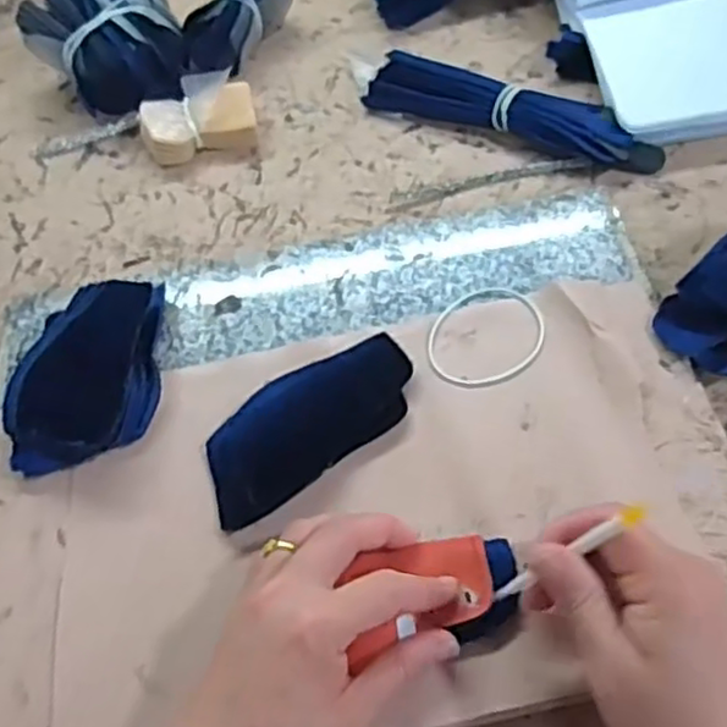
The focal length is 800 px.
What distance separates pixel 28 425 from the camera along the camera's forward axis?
44.3 cm

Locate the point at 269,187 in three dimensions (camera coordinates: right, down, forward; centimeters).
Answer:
(-6.7, -12.9, 58.5)

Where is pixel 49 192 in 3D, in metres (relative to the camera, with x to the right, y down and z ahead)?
(-0.232, -0.129, 0.616)

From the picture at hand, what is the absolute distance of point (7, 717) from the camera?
38.5 centimetres

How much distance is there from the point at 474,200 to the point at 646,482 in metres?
0.240

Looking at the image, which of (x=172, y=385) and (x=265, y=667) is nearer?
(x=265, y=667)

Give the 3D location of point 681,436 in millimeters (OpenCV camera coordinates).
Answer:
(166, 38, 403)

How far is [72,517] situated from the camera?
1.427 feet

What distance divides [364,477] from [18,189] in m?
0.379

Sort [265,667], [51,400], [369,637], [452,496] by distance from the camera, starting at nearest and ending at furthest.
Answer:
[265,667] < [369,637] < [452,496] < [51,400]

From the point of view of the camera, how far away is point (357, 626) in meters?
0.333

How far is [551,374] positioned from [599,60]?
0.894 ft

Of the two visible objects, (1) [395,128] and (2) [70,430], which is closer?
(2) [70,430]

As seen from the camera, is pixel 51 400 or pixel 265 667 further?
pixel 51 400

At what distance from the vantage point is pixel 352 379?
44.5cm

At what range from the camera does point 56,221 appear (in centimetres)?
59.6

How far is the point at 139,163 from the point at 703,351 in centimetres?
43.0

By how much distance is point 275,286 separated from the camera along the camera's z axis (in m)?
0.506

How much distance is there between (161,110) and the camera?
608mm

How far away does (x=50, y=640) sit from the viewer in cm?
40.1

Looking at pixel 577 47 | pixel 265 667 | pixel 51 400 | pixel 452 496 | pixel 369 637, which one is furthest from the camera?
pixel 577 47

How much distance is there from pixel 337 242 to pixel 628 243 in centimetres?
18.6

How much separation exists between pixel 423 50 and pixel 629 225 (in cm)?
24.3
